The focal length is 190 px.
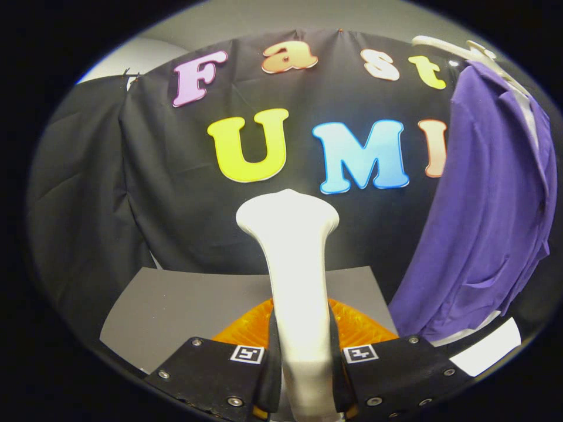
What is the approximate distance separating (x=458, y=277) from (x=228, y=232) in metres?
0.77

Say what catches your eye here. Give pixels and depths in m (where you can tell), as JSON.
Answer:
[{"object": "white garment steamer", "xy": [293, 258], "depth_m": 0.125}, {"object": "purple garment", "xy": [485, 217]}, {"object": "black cloth wall", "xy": [98, 205]}, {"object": "grey tabletop", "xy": [175, 305], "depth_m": 0.272}, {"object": "pale hanger", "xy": [465, 53]}]

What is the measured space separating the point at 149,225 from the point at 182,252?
0.703 ft

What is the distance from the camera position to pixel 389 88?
530 millimetres

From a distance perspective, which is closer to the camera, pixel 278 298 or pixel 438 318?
pixel 278 298

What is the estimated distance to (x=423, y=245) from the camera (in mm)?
227

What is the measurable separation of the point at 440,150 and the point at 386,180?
0.33m

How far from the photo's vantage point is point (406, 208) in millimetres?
693

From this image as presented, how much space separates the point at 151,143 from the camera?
24.68 inches

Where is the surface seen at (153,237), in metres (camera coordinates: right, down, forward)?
(-0.594, 0.131, 0.740)

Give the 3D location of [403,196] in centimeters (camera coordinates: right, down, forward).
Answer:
(49.7, -7.7, 67.7)

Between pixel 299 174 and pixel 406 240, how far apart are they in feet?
1.93

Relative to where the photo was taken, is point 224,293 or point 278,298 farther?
point 224,293

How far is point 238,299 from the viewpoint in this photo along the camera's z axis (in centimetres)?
28.4

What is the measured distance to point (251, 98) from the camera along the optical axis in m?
0.61

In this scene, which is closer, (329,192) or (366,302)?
(366,302)

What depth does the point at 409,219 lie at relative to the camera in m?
0.71

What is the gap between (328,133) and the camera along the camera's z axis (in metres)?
0.63
